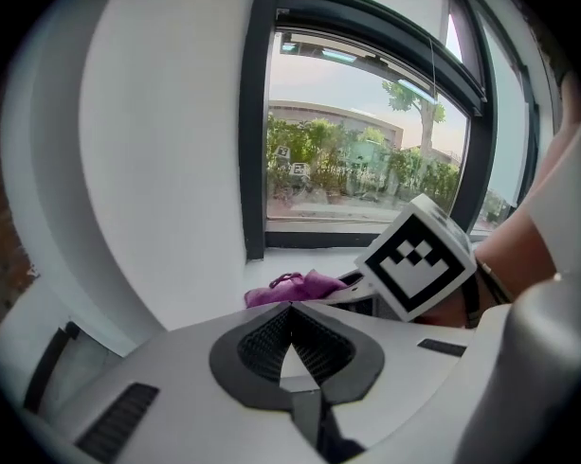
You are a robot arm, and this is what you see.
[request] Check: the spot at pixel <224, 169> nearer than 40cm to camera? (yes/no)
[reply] Yes.
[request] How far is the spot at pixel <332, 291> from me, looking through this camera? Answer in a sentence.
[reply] The spot at pixel <332, 291> sits about 16.9cm away.
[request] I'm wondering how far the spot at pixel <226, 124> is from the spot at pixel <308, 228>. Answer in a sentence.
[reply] That's roughly 30.2cm.
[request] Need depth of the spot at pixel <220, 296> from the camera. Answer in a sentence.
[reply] I'd estimate 16.6cm.
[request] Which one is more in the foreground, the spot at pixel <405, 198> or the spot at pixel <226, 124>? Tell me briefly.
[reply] The spot at pixel <226, 124>.
